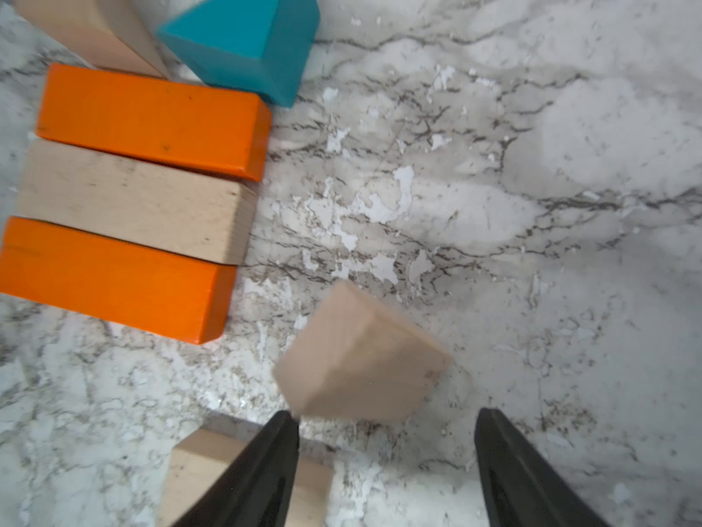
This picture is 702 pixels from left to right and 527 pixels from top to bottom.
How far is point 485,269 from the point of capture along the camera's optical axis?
0.11 m

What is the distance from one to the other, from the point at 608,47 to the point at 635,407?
0.439ft

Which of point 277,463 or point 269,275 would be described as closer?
point 277,463

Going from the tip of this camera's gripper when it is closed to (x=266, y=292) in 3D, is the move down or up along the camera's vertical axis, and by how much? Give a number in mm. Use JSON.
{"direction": "up", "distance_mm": 39}

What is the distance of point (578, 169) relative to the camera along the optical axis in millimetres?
110

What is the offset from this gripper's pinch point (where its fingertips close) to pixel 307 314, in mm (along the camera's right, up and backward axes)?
(-26, 31, -26)

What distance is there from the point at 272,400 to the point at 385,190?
0.09 meters

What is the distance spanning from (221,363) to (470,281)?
104 mm

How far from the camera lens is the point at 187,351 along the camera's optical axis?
12.6 cm

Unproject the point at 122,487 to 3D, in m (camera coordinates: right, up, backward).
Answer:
(-0.091, -0.084, -0.128)

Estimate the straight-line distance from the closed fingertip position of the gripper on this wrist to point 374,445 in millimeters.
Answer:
26

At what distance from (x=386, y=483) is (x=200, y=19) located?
0.552ft

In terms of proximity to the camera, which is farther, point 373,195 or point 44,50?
point 44,50

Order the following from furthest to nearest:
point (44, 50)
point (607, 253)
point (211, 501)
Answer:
point (44, 50) > point (607, 253) > point (211, 501)

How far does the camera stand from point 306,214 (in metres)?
0.12

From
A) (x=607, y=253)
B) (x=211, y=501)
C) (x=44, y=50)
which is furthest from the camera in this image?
(x=44, y=50)

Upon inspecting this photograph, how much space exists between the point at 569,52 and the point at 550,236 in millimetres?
71

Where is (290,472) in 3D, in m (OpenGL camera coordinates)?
(-0.019, -0.063, -0.097)

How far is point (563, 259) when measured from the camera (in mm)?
109

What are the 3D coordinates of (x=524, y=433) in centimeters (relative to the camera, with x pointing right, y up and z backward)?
(6.7, -6.1, -10.8)

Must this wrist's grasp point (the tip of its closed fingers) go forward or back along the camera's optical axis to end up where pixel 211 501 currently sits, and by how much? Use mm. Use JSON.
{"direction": "back", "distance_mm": 29}

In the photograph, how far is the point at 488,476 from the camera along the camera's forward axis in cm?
7.6

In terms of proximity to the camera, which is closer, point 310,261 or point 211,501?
point 211,501

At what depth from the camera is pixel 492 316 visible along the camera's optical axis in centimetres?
11.2

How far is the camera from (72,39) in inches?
4.75

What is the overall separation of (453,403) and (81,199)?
0.16 metres

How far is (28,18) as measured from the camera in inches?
4.57
